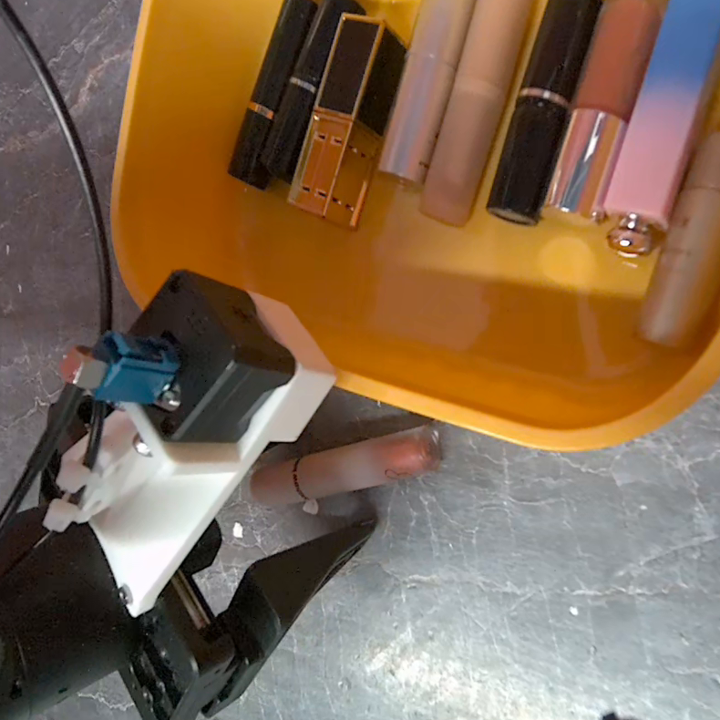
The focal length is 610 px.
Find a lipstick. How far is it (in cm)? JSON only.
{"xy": [693, 46], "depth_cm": 19.4}
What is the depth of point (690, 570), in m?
0.214
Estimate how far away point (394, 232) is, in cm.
26.7
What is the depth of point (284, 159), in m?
0.275
